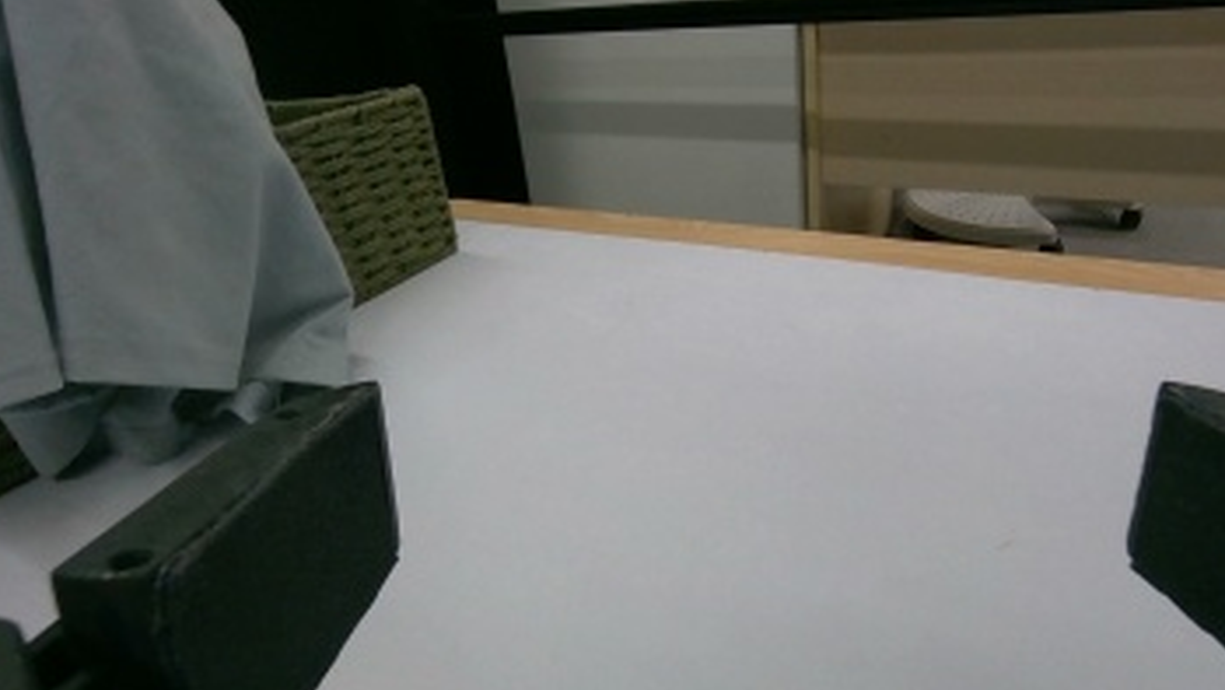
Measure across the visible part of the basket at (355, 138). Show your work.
True size ≈ 12.2 cm
Opposite edges: (342, 99), (425, 269)
Apparent size = sqrt((425 - 342)^2 + (269 - 99)^2) = 189 px
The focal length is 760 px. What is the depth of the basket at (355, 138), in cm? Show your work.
Depth = focal length * true size / apparent size = 760 * 12.2 / 189 = 49.1 cm
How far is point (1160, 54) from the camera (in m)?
1.213
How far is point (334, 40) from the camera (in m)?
1.446
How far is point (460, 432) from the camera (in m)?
0.350
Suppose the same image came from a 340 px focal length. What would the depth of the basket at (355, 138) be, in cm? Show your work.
Depth = focal length * true size / apparent size = 340 * 12.2 / 189 = 21.9 cm
